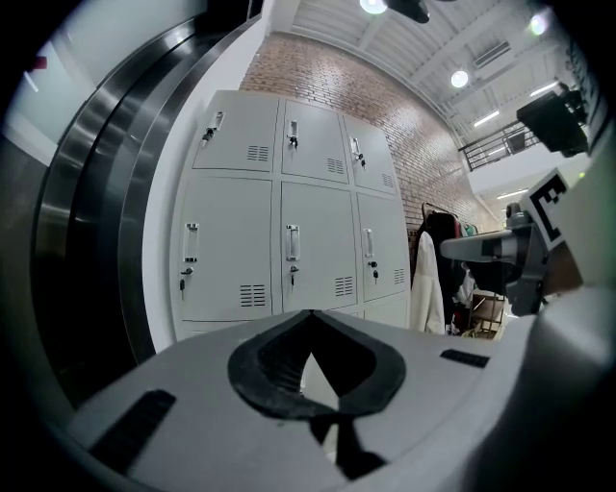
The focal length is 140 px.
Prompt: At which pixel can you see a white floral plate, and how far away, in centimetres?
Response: I can't spot any white floral plate.

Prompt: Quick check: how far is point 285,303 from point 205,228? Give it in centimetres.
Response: 30.7 cm

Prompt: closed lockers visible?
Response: yep

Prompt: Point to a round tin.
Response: I'd need a view that shows the round tin, and this one doesn't.

